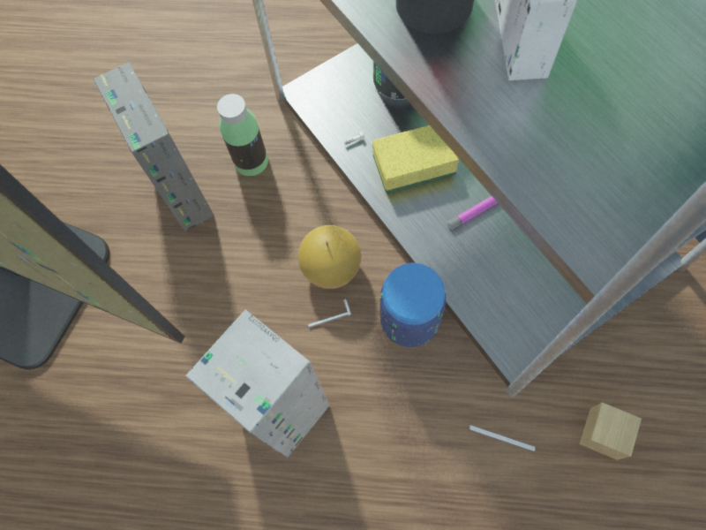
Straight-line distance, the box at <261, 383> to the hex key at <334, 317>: 23.4 centimeters.
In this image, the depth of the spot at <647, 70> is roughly 46.4 centimeters.
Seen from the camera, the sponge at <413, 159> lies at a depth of 73.0 centimeters.
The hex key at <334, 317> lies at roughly 71.1 centimeters from the camera.
